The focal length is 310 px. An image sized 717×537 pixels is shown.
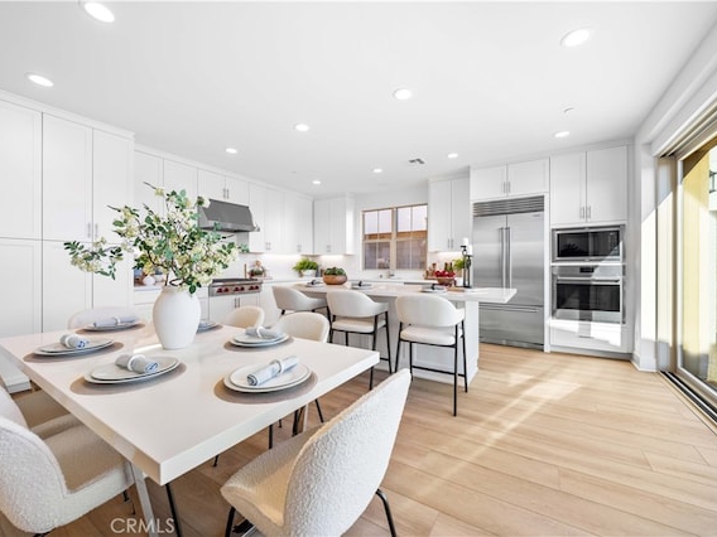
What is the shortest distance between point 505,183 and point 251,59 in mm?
3391

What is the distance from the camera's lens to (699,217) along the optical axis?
273 centimetres

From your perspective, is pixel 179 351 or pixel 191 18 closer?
pixel 179 351

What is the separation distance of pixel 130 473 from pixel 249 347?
1.89ft

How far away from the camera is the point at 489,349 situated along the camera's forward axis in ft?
13.1

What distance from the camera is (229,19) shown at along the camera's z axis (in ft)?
5.68

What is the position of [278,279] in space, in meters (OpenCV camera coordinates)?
(-1.42, 0.19, 5.49)

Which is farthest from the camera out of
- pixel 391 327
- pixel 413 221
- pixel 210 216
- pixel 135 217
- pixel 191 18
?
pixel 413 221

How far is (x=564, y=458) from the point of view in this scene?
1.80 m

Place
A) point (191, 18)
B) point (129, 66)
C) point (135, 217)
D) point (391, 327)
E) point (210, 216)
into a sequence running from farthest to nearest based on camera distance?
point (210, 216) → point (391, 327) → point (129, 66) → point (191, 18) → point (135, 217)

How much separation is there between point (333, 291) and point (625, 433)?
2303mm

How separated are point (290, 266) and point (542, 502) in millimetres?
5311

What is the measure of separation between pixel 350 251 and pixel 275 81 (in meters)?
4.00

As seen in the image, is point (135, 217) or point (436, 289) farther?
point (436, 289)

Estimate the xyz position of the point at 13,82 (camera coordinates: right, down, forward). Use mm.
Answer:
(-2615, -1411, 2343)

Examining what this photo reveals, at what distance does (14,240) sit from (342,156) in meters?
3.24

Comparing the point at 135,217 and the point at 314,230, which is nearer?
the point at 135,217

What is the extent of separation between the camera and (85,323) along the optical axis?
2.09 m

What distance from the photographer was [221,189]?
4566 millimetres

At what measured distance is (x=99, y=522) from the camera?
1352 millimetres

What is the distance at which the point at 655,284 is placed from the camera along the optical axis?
3.18 meters

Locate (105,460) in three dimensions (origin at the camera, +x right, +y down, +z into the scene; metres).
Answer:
(-0.87, 0.66, 1.06)

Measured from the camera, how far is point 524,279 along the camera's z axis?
399 centimetres
